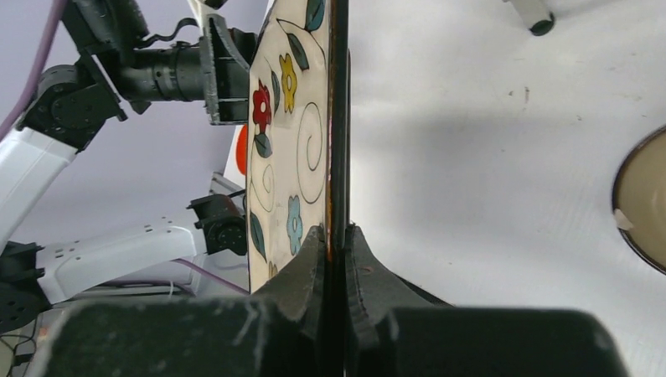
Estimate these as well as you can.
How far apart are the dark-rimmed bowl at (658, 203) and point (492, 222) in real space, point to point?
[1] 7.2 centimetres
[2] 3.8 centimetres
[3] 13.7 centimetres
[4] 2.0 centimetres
[3]
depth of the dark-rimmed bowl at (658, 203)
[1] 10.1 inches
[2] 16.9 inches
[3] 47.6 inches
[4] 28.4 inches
[1]
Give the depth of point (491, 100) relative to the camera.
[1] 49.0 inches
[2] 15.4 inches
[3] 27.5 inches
[2]
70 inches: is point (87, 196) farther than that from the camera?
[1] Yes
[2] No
[2]
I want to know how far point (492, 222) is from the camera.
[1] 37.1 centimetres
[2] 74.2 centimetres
[1]
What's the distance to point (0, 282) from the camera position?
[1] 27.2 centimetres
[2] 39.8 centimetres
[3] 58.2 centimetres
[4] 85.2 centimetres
[2]
